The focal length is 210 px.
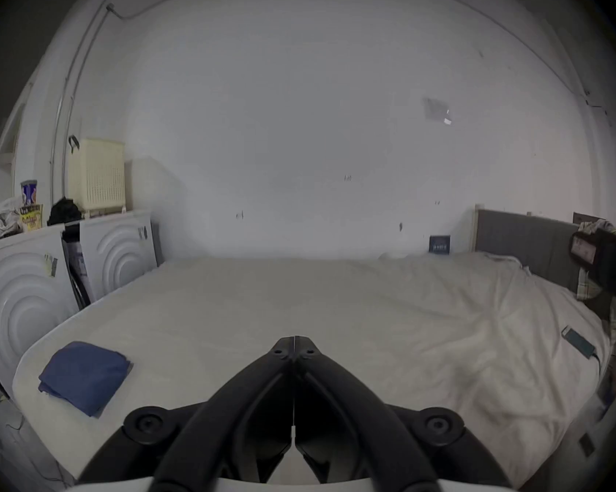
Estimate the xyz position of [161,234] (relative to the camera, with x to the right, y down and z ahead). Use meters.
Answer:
(-1.022, -0.083, 1.226)

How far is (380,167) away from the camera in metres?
1.132

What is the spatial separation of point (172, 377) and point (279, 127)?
49.11 inches

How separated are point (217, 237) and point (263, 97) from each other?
92.2 centimetres

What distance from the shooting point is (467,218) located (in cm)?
118.1

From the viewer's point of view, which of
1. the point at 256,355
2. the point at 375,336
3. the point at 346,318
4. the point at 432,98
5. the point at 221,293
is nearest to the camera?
the point at 256,355

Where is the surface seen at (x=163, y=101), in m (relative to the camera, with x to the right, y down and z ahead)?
(-1.018, -1.057, 1.017)

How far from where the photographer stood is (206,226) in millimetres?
1212

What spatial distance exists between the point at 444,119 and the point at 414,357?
4.774 ft

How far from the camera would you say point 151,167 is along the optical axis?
3.693ft

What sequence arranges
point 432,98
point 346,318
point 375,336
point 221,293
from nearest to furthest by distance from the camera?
point 375,336 → point 346,318 → point 221,293 → point 432,98

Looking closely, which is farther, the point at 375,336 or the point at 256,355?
the point at 375,336

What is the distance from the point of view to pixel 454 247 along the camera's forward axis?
1225mm

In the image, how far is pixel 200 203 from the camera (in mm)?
1182

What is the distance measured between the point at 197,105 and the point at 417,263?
1.662m

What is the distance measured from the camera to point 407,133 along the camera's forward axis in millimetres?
1082

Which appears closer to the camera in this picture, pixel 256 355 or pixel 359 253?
pixel 256 355

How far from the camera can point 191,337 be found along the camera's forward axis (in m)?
0.443

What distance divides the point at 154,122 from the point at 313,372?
1.751 meters

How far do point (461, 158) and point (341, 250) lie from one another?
1.069 m

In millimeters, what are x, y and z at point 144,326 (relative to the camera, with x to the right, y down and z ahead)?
(-469, 236, 451)

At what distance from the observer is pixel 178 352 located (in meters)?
0.379

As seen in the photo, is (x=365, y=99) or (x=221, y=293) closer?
(x=221, y=293)
